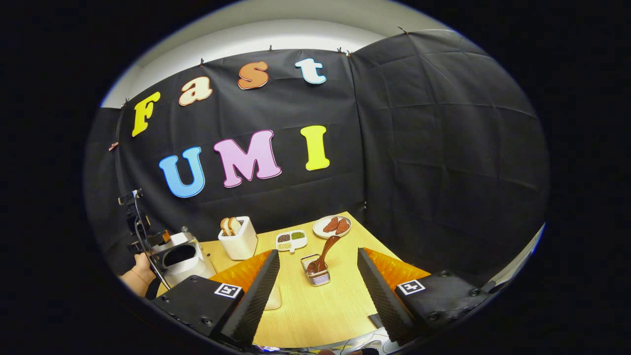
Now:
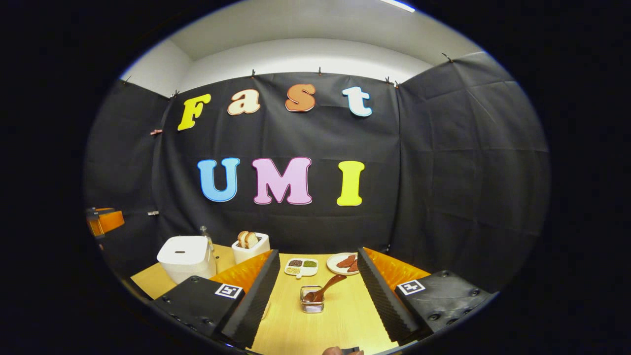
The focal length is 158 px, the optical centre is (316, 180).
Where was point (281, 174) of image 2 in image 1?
[245, 152]
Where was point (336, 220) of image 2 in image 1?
[309, 185]
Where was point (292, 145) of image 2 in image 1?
[251, 120]
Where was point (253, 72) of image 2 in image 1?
[202, 60]
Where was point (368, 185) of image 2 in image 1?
[332, 146]
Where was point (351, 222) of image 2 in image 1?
[324, 185]
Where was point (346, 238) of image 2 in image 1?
[324, 201]
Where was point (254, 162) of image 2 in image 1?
[216, 146]
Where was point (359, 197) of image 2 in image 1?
[326, 159]
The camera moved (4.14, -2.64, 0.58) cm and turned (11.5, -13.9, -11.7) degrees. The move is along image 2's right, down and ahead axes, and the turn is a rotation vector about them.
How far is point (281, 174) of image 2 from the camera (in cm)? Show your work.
Same point in image 1: (245, 152)
Lens distortion: too large to triangulate
Depth by eye ≈ 92.2 cm
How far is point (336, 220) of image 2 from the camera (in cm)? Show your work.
Same point in image 1: (309, 185)
Lens distortion: small
Without the rotation = (309, 185) rotated by (-11.5, 13.9, 11.7) degrees = (344, 220)
Shift in x = 344 - 336 = 8 px, too small to triangulate
Depth by eye ≈ 93.2 cm
